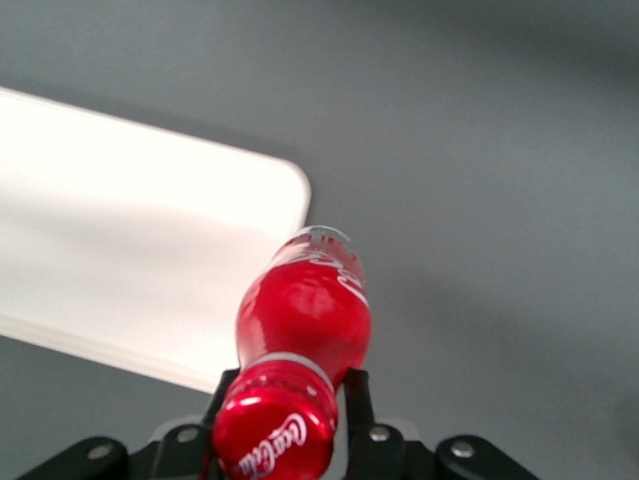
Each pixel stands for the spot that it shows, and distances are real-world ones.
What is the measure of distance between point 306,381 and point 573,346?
48.5cm

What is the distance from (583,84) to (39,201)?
579mm

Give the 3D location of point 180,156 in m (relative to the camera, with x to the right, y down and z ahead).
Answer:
(-0.146, -0.087, 0.497)

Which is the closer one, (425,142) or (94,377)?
(425,142)

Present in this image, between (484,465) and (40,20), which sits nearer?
(484,465)

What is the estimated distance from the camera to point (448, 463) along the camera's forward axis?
0.100 metres

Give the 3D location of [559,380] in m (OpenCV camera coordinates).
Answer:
(0.260, 0.152, 0.518)

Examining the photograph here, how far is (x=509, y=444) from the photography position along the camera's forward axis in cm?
53.4

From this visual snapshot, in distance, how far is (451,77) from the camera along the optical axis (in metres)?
0.470

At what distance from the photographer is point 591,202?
48.3cm

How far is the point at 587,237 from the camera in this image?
0.490m

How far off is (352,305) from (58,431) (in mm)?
544

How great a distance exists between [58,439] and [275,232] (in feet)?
1.199

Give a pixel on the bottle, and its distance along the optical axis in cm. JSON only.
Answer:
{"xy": [301, 318], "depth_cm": 16.3}

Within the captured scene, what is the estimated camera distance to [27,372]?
55.3 centimetres

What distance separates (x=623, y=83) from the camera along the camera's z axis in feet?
1.515

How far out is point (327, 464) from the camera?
114 mm

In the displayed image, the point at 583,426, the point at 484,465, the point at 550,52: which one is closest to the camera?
the point at 484,465
